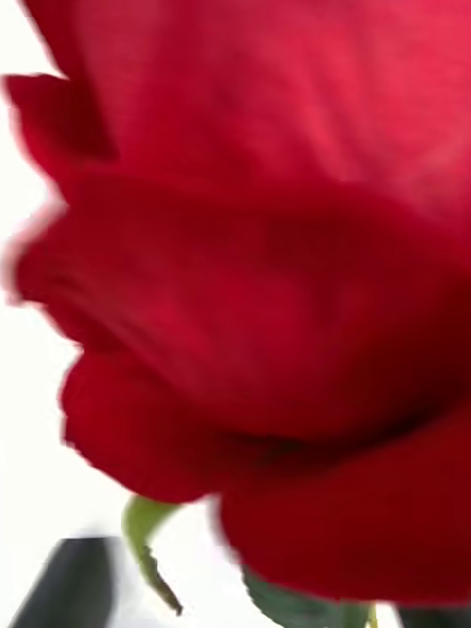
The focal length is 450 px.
The range from the camera to point 8,29 is 87 mm.
The depth of point 22,50 is 88 mm.
Point 27,503 sits 98 mm from the camera.
The camera is separated from point 6,185 by 90 mm.
